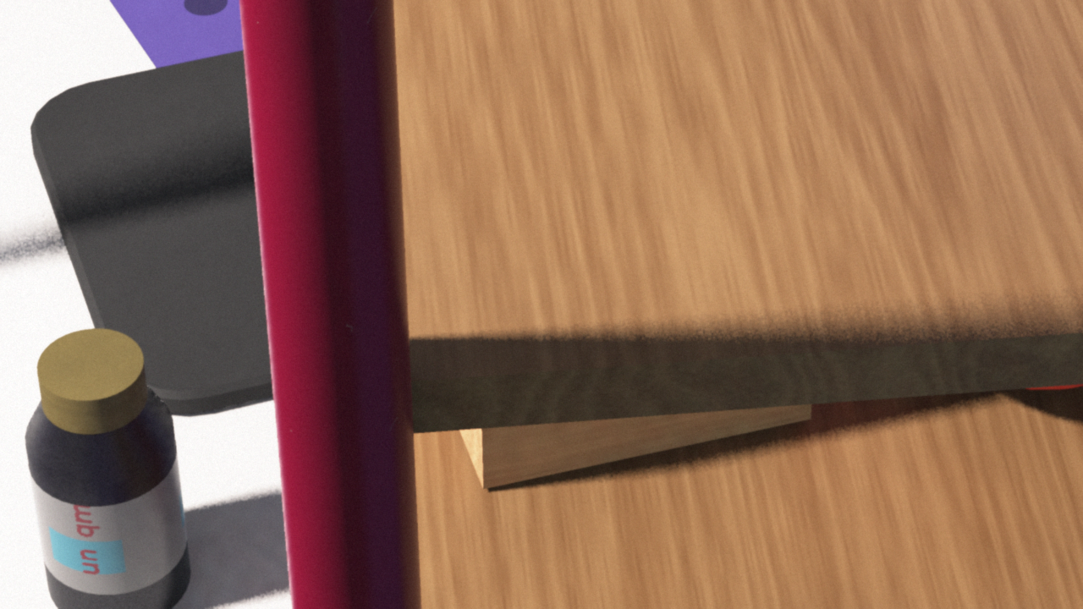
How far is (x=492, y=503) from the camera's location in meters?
0.714

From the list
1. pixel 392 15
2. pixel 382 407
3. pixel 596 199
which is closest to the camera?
pixel 392 15

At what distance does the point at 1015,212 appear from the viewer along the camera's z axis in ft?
1.692

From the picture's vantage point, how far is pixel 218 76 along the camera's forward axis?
112.1cm

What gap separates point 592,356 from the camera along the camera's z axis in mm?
491

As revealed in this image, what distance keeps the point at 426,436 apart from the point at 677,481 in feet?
0.193

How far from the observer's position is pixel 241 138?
1.095m

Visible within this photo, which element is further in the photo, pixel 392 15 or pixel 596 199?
pixel 596 199

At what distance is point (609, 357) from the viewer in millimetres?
491

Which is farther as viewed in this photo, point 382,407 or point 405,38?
point 405,38

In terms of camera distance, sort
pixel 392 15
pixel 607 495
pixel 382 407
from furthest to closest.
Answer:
pixel 607 495 > pixel 382 407 > pixel 392 15

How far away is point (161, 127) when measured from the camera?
1.100 m

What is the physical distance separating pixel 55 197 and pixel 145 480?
0.195 meters

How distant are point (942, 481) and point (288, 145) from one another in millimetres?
310

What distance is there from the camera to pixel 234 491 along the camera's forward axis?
3.221 feet

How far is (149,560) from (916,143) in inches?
17.54

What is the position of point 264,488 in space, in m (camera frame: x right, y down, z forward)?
(-0.085, 0.057, 0.983)

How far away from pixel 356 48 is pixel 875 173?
0.122m

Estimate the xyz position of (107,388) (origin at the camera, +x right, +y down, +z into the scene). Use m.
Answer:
(-0.121, 0.023, 0.890)

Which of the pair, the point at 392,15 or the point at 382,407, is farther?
the point at 382,407

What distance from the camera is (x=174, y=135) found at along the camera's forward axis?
1097 mm

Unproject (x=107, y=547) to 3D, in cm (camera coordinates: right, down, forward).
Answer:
(-12.4, 7.0, 91.6)
